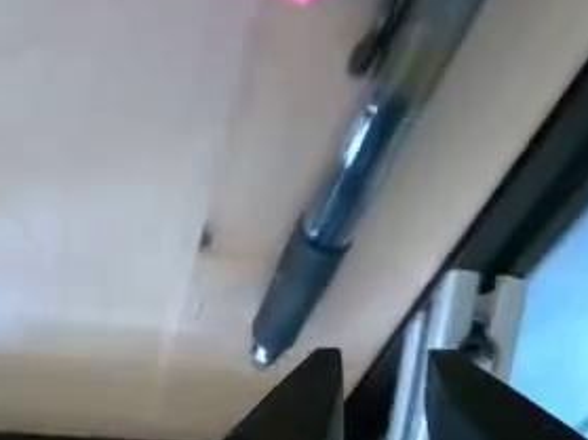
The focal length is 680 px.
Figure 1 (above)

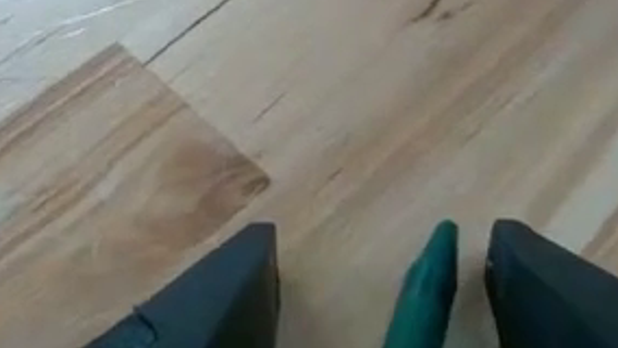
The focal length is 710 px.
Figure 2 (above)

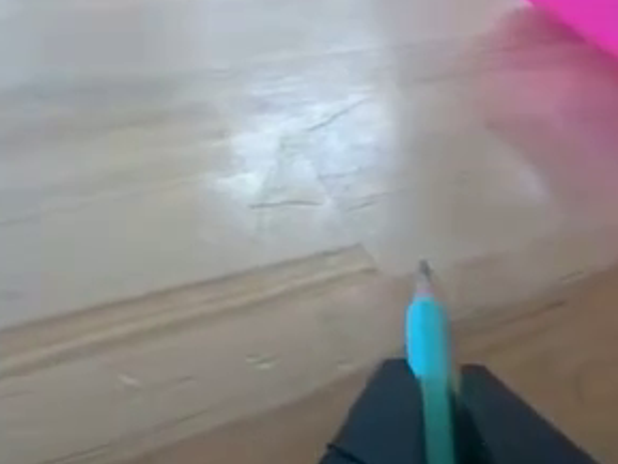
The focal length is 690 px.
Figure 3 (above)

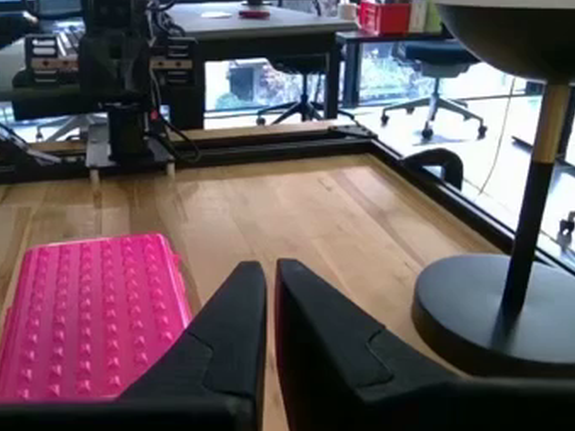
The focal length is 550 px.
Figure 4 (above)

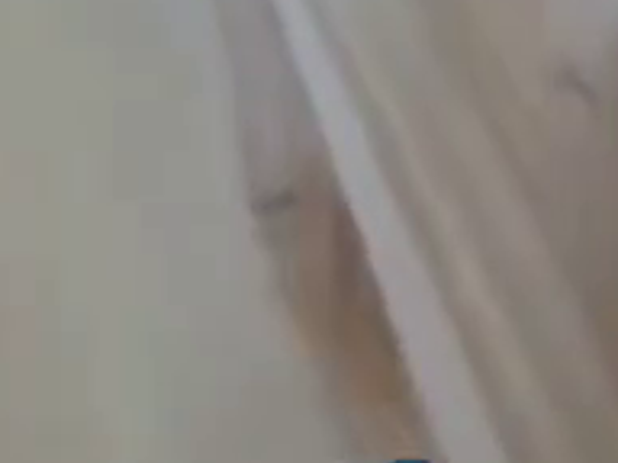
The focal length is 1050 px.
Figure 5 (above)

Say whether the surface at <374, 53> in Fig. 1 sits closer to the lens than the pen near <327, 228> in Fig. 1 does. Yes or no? yes
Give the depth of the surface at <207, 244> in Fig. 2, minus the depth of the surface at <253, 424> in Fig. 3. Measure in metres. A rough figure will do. -0.05 metres
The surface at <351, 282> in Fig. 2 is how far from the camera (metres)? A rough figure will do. 0.09 metres
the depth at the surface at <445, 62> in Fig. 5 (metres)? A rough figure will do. 0.20 metres
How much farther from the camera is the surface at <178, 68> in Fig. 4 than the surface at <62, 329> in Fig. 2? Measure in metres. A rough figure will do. 0.51 metres
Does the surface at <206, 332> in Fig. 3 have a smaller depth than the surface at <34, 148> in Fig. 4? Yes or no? yes
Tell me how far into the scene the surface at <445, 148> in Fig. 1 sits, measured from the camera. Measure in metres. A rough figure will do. 0.12 metres
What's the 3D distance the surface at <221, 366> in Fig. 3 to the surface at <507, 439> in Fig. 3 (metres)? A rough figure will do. 0.09 metres
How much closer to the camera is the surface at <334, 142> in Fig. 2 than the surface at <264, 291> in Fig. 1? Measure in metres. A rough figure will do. 0.05 metres
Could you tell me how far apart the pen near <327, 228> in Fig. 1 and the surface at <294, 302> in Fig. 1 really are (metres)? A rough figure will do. 0.02 metres
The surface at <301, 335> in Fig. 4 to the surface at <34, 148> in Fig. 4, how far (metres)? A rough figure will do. 0.78 metres
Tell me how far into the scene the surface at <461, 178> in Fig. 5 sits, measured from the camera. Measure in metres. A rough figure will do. 0.18 metres
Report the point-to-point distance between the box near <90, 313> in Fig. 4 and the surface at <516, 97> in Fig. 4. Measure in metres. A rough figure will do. 3.99 metres
